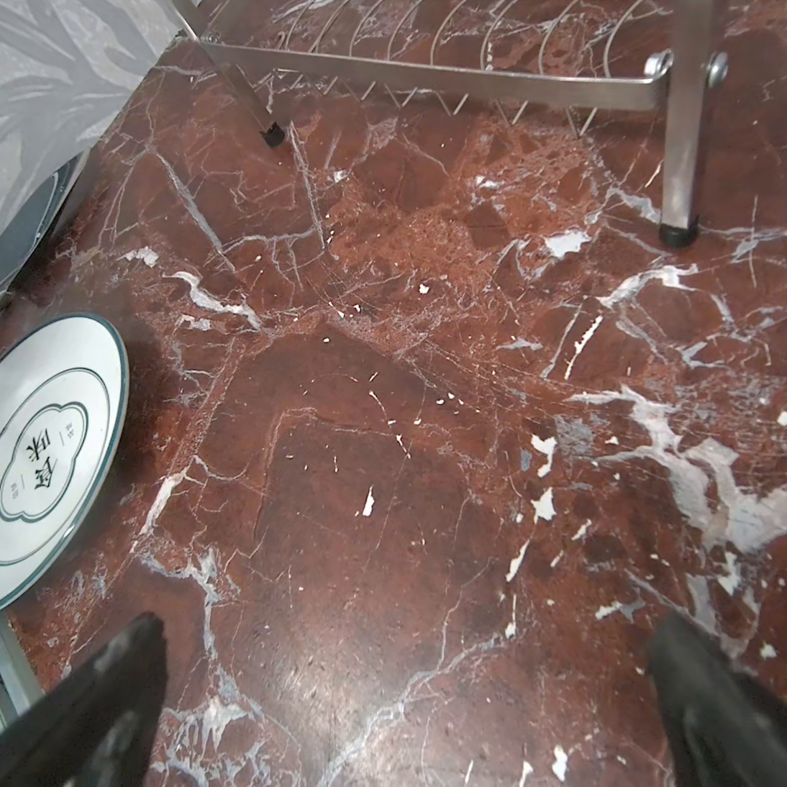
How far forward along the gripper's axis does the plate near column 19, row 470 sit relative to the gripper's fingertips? around 22.4 cm
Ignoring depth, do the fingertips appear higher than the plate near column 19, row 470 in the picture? no
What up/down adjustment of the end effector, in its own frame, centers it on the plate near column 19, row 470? down by 14.0 cm
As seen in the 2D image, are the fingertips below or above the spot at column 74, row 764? above
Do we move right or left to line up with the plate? left
